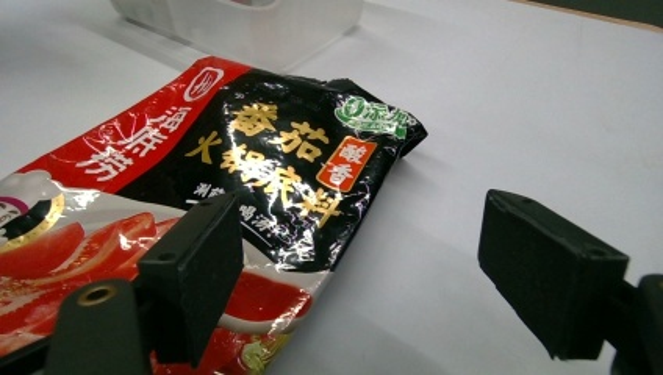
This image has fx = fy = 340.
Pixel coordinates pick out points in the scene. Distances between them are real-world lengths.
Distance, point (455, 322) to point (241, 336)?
Between point (455, 322) and point (241, 336), the distance is 0.084 m.
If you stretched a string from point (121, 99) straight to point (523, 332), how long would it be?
A string stretched from point (121, 99) to point (523, 332) would measure 0.275 m.
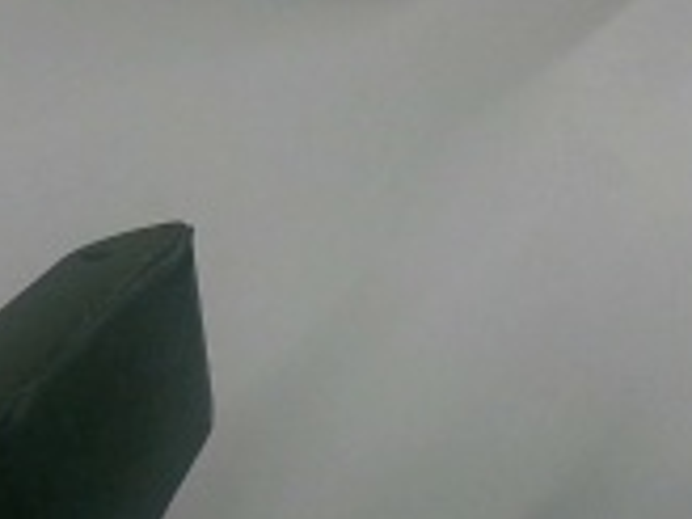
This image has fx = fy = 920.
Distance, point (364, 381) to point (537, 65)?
Between point (364, 381) and point (537, 65), the distance is 0.085 m.
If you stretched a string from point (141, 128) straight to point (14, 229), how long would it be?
A string stretched from point (141, 128) to point (14, 229) would measure 0.034 m.
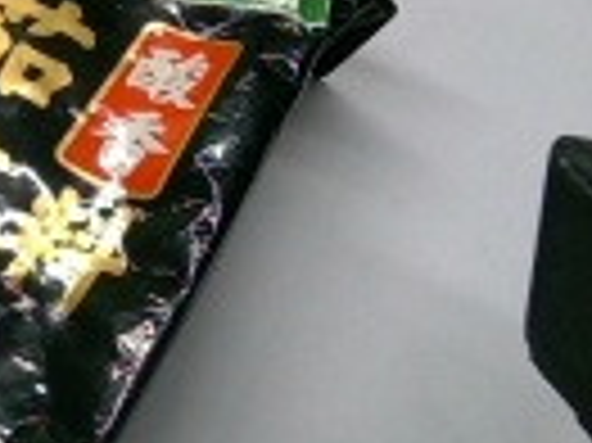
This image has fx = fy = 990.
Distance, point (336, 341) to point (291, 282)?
Between point (336, 341) and point (291, 282), the distance is 0.012 m.
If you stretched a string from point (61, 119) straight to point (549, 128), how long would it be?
A string stretched from point (61, 119) to point (549, 128) would measure 0.095 m.
